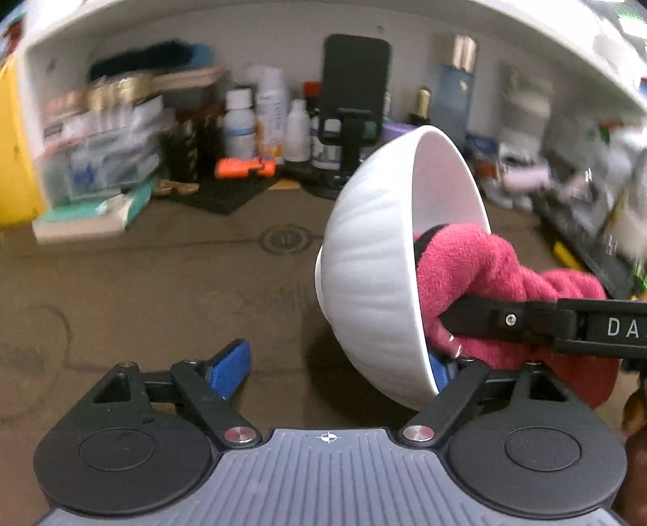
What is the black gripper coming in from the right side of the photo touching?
It is touching a pink cloth.

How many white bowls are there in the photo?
There is one white bowl.

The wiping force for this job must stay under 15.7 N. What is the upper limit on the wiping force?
15.7 N

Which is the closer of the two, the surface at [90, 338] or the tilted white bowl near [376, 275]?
The tilted white bowl near [376, 275].

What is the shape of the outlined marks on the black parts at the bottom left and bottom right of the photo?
oval or round

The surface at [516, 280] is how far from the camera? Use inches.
Maybe 4.8 inches.

